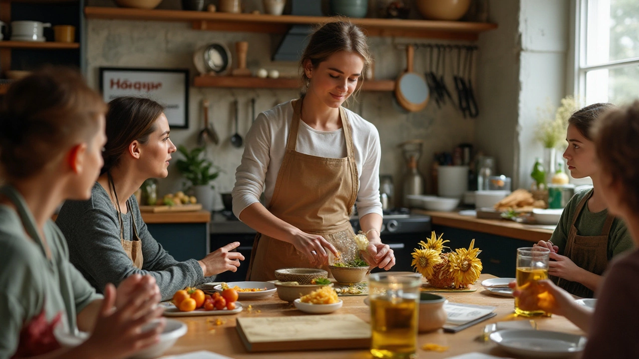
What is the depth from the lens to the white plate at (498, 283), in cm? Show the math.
Edge pixels: (482, 281), (514, 281)
Physical span across the view: about 10.4 cm
Span in pixels = 514 - 482 = 32 px
Focal length: about 630 px
Distance from the camera = focal length * physical span / span in pixels = 630 * 10.4 / 32 = 204.8 cm
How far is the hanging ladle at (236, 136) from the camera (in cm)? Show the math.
Edge pixels: (236, 99), (236, 147)
Physical span across the view: about 35.9 cm
Span in pixels = 147 - 99 = 48 px
Distance from the camera = focal length * physical span / span in pixels = 630 * 35.9 / 48 = 471.2 cm
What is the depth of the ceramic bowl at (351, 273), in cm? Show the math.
Edge pixels: (328, 267), (369, 268)
Physical span across the view: about 13.4 cm
Span in pixels = sqrt((369 - 328)^2 + (268 - 267)^2) = 41 px
Distance from the camera = focal length * physical span / span in pixels = 630 * 13.4 / 41 = 205.9 cm
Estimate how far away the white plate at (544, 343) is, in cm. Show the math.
Edge pixels: (490, 338), (585, 343)
Physical span across the view: about 20.9 cm
Span in pixels = sqrt((585 - 490)^2 + (343 - 338)^2) = 95 px
Distance from the camera = focal length * physical span / span in pixels = 630 * 20.9 / 95 = 138.6 cm
